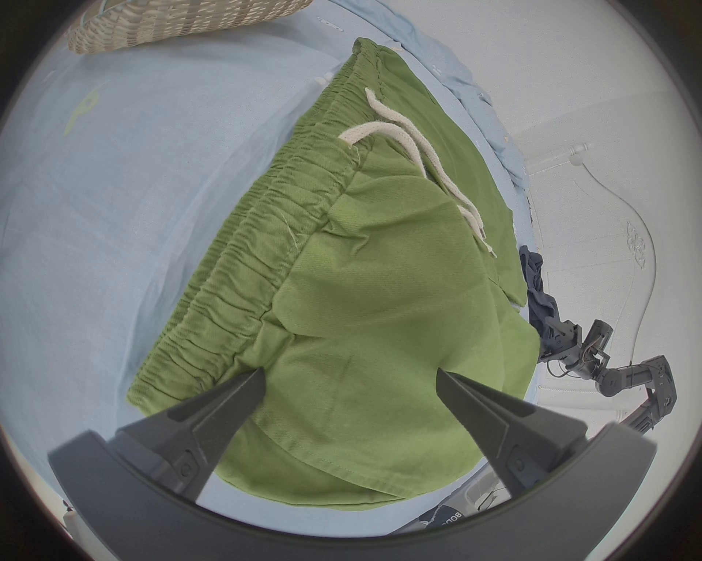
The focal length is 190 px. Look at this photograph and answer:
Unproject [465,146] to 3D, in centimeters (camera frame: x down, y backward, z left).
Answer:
(-20.0, -21.8, -17.1)

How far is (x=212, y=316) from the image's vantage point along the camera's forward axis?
0.221ft

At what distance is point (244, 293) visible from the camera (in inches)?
2.86

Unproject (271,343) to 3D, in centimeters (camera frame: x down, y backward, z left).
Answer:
(2.7, -7.7, 3.5)

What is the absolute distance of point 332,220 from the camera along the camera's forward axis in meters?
0.081

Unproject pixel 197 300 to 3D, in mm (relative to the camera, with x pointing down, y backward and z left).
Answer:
(8, -66, 64)

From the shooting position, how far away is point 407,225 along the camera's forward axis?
8.6 cm

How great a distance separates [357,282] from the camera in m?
0.080

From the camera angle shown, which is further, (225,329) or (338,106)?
(338,106)

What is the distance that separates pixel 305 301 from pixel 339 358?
31 millimetres

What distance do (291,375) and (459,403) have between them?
0.253 ft

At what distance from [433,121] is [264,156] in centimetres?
19.7

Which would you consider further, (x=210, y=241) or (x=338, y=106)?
(x=338, y=106)

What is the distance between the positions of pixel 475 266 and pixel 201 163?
5.97 inches

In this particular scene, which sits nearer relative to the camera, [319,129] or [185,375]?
[185,375]

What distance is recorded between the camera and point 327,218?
0.266 ft

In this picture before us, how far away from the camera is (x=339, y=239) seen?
0.269 ft

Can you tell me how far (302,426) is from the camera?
0.080 meters

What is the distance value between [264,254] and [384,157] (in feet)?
0.263

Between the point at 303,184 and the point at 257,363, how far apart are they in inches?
3.31

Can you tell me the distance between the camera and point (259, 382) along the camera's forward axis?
0.075m
